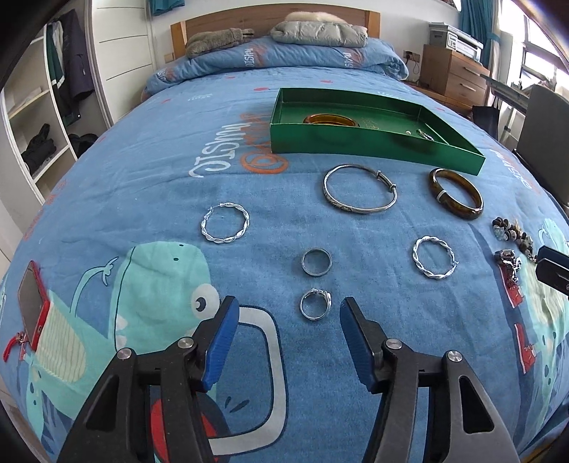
How far does the camera sit from the spot at (436, 345)?
a) 11 cm
b) 5 cm
=> a
Guess how far the spot at (269, 360) is from the lens.
a) 11 cm
b) 6 cm
=> a
Compute the depth of the spot at (307, 177) in camera coordinates.
a) 20 cm
b) 42 cm
=> a
Is the spot at (230, 104) or the spot at (332, 88) the nearer one?
a) the spot at (332, 88)
b) the spot at (230, 104)
=> b
